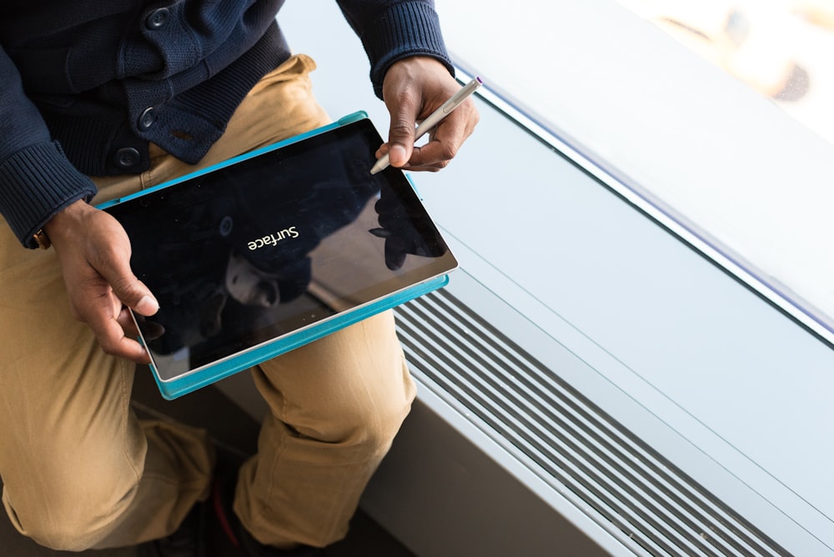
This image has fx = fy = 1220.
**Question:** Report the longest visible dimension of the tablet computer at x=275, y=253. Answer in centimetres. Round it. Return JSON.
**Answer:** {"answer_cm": 28}

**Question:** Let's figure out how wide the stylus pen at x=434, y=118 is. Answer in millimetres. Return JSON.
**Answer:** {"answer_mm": 11}

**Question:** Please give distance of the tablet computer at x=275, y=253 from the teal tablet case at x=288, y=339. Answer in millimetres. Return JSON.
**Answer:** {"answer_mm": 85}

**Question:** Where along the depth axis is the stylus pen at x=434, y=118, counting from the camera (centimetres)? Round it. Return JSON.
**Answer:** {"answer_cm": 113}

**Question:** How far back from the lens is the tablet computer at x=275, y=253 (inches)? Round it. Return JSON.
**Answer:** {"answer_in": 44}

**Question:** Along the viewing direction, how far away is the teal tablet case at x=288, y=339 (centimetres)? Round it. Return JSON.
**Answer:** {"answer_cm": 110}

